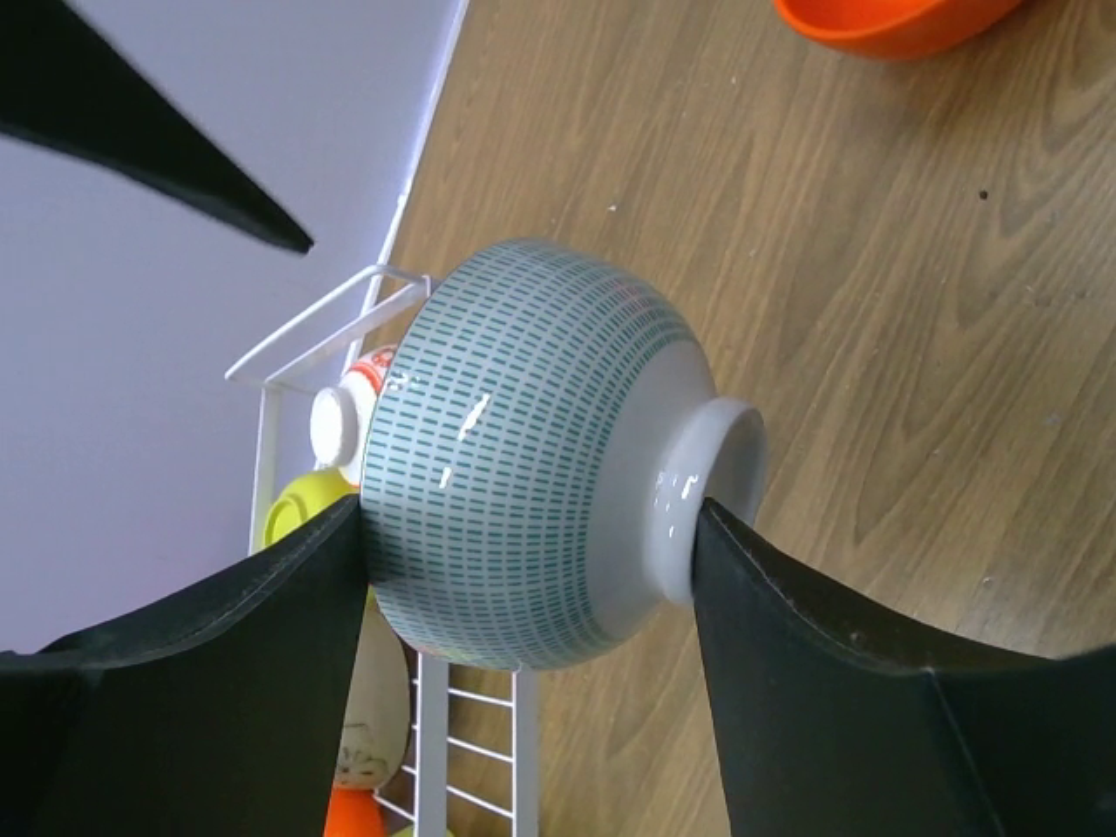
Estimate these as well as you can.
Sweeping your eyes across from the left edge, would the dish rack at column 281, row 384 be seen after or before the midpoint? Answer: before
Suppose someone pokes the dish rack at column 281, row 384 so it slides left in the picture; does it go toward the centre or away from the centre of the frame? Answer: away from the centre
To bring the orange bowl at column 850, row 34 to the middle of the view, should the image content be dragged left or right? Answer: left
